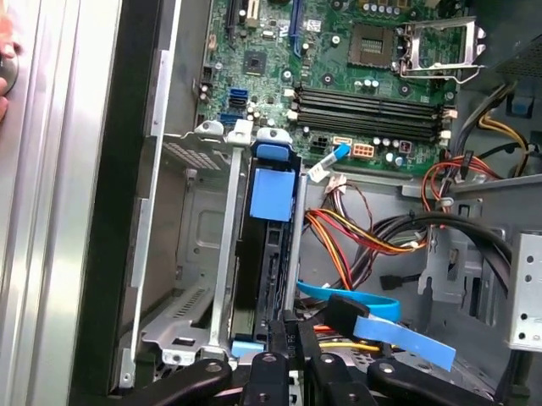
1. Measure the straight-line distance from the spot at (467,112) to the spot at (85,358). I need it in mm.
roughly 370 millimetres
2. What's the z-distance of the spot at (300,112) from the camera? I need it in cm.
I'd say 31.3 centimetres.
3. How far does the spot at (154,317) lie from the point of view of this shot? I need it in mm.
224 millimetres, roughly.
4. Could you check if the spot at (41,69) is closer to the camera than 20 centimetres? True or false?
False.
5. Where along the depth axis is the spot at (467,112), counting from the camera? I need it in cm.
Looks like 32.9 centimetres.
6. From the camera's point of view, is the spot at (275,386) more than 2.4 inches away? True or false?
True.
